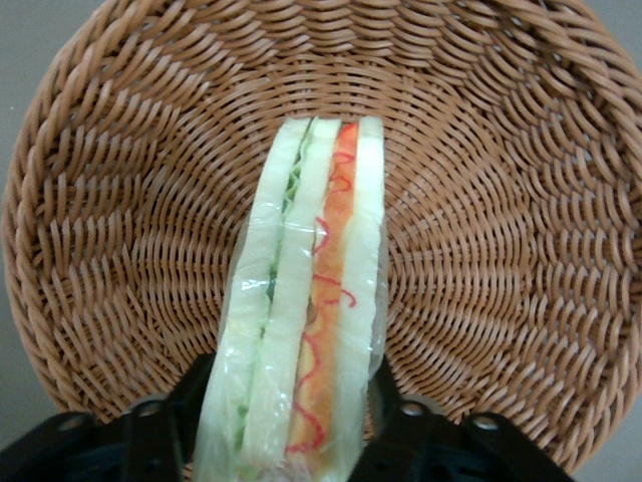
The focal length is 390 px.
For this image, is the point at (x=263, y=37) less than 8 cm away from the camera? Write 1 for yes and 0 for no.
0
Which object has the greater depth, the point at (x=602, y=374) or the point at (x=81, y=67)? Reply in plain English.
Between the point at (x=602, y=374) and the point at (x=81, y=67), the greater distance from the camera belongs to the point at (x=602, y=374).
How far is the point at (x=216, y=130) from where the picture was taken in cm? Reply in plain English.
The point at (x=216, y=130) sits 19.6 cm from the camera.
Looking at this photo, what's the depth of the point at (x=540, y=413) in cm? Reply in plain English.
The distance between the camera and the point at (x=540, y=413) comes out to 19.8 cm.
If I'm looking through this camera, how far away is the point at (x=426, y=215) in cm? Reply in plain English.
The depth of the point at (x=426, y=215) is 20.4 cm.
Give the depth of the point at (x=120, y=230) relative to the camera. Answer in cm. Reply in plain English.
Relative to the camera, the point at (x=120, y=230) sits at a depth of 20.6 cm.
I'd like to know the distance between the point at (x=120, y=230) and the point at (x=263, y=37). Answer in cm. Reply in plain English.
The segment joining the point at (x=120, y=230) and the point at (x=263, y=37) has a length of 12.2 cm.
